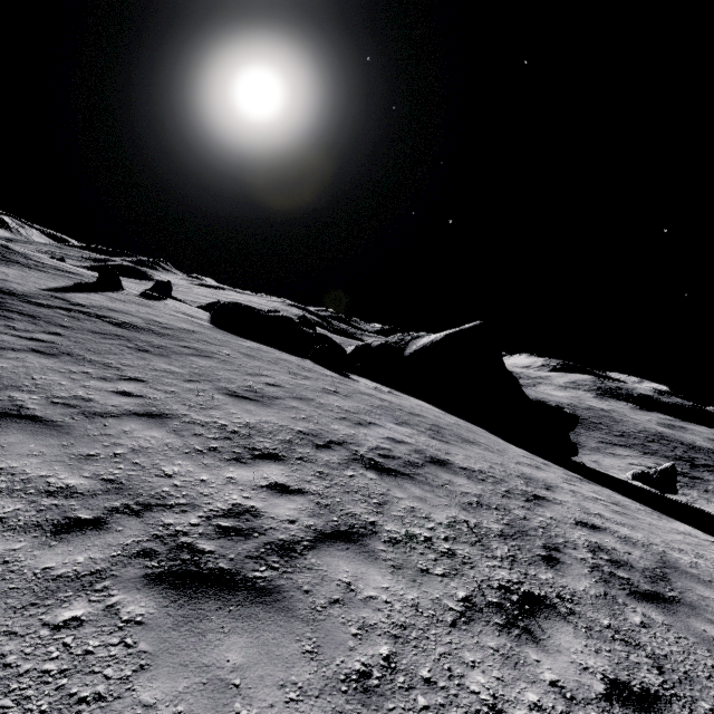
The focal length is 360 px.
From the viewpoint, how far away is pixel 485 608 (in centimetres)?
377

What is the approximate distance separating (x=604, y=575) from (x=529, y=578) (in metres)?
1.51

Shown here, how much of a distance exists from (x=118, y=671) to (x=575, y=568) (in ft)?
18.0

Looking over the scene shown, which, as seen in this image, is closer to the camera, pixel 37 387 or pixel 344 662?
pixel 344 662

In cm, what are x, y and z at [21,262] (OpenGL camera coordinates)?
(-2114, 595, -2252)

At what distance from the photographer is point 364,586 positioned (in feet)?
11.8

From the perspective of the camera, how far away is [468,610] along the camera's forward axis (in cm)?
366

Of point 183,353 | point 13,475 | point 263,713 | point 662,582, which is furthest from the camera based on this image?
point 183,353

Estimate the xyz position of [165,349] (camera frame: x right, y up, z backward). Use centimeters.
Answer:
(-609, 23, -1137)

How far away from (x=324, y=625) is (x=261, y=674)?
0.65 meters

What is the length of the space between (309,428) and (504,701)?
557cm

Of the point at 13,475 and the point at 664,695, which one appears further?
the point at 13,475

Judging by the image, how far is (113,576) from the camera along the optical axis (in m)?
2.97

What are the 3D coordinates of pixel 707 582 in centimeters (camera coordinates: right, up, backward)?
(566, -364, -576)

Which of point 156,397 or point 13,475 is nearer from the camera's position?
point 13,475

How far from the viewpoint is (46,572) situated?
9.34 ft

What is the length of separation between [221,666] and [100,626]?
36.1 inches

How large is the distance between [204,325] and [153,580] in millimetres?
17688

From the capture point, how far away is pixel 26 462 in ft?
13.6

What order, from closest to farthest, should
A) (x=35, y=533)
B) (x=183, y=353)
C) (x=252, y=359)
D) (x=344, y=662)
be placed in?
(x=344, y=662), (x=35, y=533), (x=183, y=353), (x=252, y=359)

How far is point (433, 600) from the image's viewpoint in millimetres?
3670

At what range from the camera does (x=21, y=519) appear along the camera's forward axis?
10.9ft

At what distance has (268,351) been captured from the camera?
641 inches
